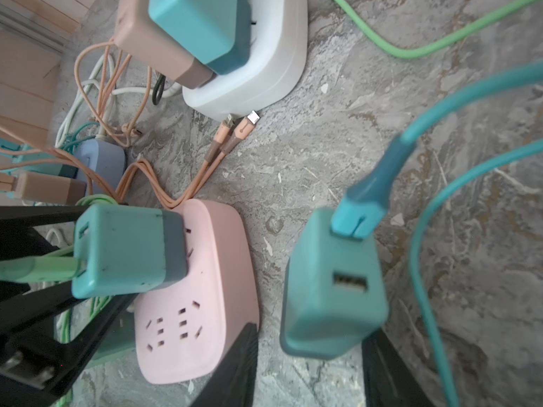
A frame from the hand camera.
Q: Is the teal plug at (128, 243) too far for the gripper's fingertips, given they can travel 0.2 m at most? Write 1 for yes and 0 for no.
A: 0
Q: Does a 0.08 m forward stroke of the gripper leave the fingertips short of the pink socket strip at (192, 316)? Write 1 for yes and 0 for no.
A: 0
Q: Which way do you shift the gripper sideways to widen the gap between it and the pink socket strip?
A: right
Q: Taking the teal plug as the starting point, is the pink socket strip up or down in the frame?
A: down
